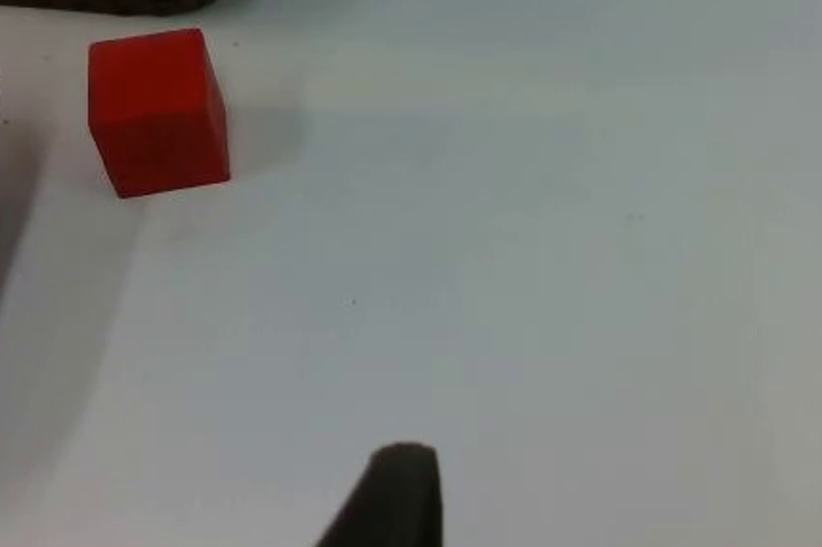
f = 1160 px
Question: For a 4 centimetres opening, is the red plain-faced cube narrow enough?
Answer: no

